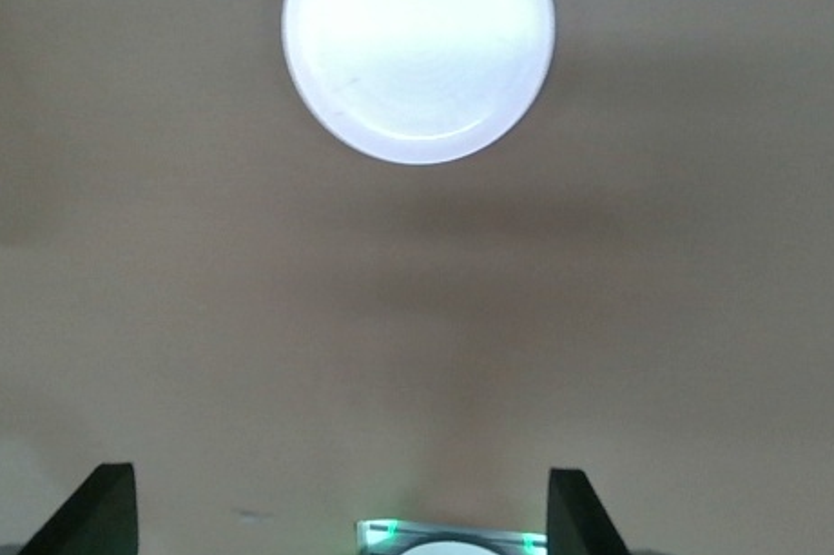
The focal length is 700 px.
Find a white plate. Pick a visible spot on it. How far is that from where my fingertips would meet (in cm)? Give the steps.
Where the fingertips would meet: pixel (348, 485), depth ≈ 16.4 cm
White plate: pixel (419, 13), depth ≈ 48.4 cm
Forward = object depth - fingertip depth = 48.4 - 16.4 = 32.0 cm
Right of the fingertips ≈ 2.8 cm
Down from the fingertips ≈ -20.9 cm
Distance = sqrt(forward^2 + right^2 + down^2) = sqrt(32.0^2 + 2.8^2 + (-20.9)^2) = 38.3 cm
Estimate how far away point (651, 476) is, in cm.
60.3
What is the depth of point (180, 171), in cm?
56.3
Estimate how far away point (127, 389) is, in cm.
65.9
